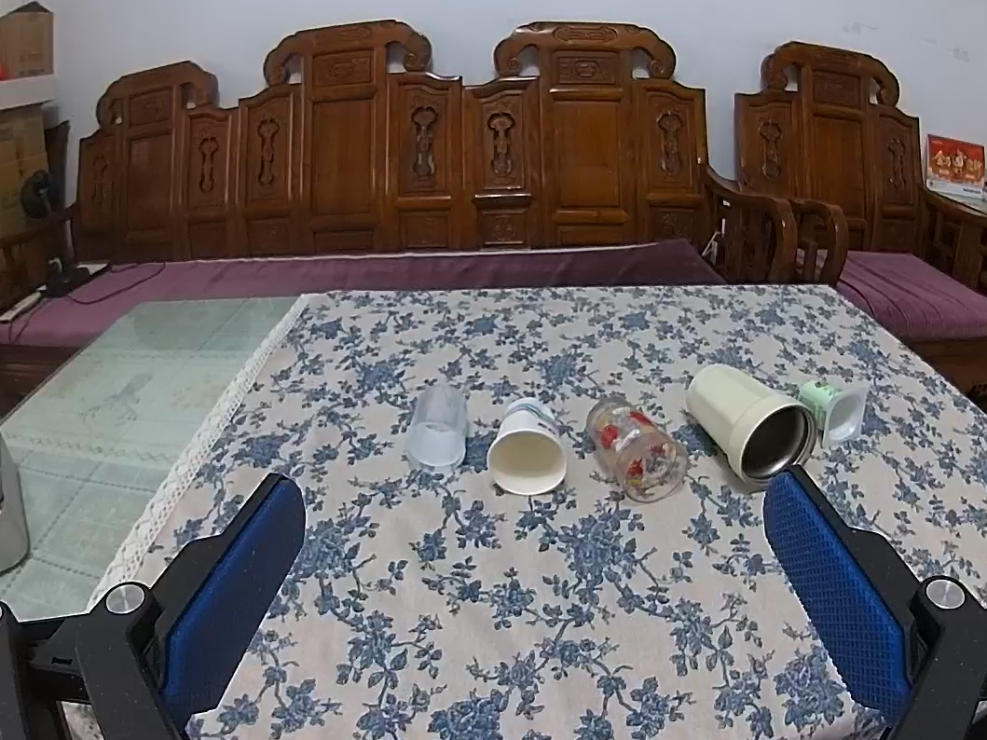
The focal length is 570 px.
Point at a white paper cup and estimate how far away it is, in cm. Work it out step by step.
Position in the image: (528, 456)
Edges: (490, 446), (564, 446)
Apparent size = 564 - 490 = 74 px
Actual size ≈ 6.5 cm
Depth = focal length * actual size / apparent size = 570 * 6.5 / 74 = 50.1 cm
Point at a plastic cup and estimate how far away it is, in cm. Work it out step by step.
Position in the image: (441, 414)
Edges: (410, 423), (467, 431)
Apparent size = sqrt((467 - 410)^2 + (431 - 423)^2) = 58 px
Actual size ≈ 5.7 cm
Depth = focal length * actual size / apparent size = 570 * 5.7 / 58 = 56.0 cm
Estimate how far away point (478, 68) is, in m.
1.56
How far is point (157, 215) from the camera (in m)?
1.56
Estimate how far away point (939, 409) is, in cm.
60.7
